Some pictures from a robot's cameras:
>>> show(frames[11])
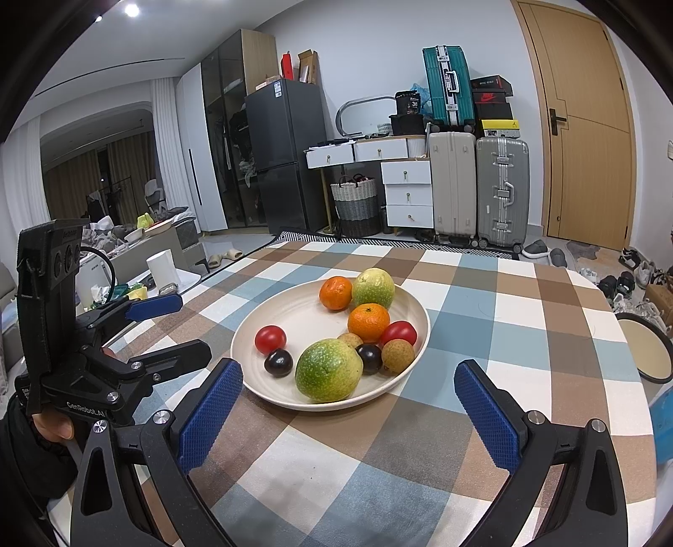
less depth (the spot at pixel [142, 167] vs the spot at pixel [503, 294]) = the spot at pixel [503, 294]
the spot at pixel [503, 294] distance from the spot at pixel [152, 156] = 4.91 metres
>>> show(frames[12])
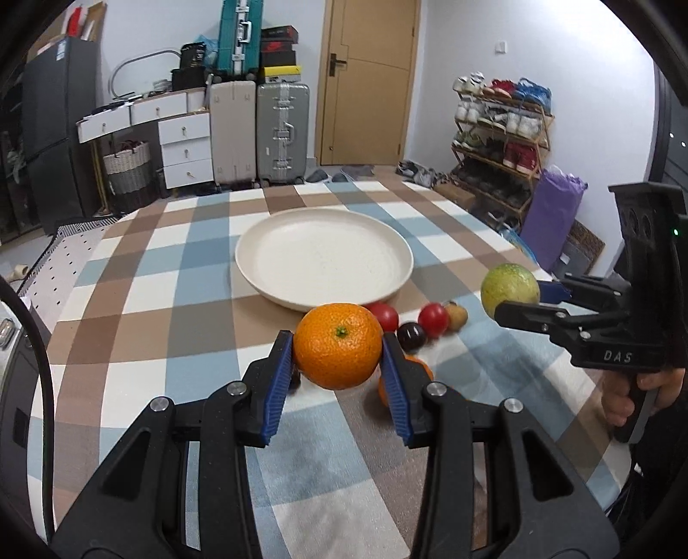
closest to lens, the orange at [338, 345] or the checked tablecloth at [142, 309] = the orange
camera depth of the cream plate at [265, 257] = 0.30 metres
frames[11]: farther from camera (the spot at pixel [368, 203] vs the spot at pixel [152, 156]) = the spot at pixel [152, 156]
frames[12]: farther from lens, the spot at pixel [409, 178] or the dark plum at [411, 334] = the spot at pixel [409, 178]
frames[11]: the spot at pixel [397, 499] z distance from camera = 0.12 metres
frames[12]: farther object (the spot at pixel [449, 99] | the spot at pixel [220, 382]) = the spot at pixel [449, 99]
